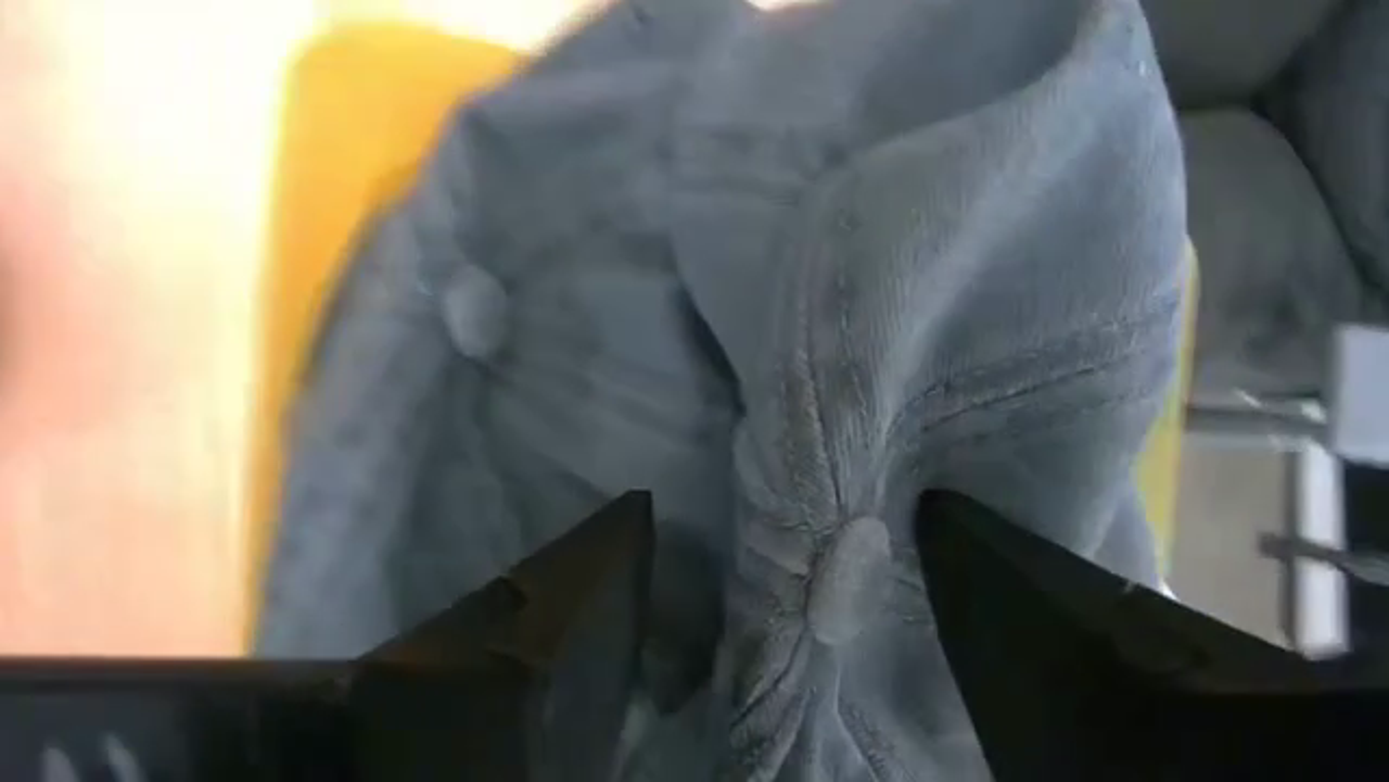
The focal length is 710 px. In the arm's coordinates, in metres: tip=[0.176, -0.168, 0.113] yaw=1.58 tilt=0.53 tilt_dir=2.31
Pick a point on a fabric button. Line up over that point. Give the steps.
Fabric button: pixel (854, 576)
Going straight down, the gripper lands at: (765, 520)
Offset right in the image ~ 0.002 m
Offset up in the image ~ -0.004 m
Image right, in the arm's axes = (cos(yaw), sin(yaw)) = (cos(1.58), sin(1.58)) = (-0.009, 1.000)
Image up, in the arm's axes = (-sin(yaw), cos(yaw)) = (-1.000, -0.009)
Move = offset right * image right + offset up * image up = 0.002 * (-0.009, 1.000) + (-0.004) * (-1.000, -0.009) = (0.004, 0.002) m
Target = tip + move = (0.176, -0.168) + (0.004, 0.002) = (0.180, -0.166) m
Length of the move = sqrt(0.004**2 + 0.002**2) = 0.004 m
Lined up before the move (within 0.02 m)? 0.004 < 0.02, so yes
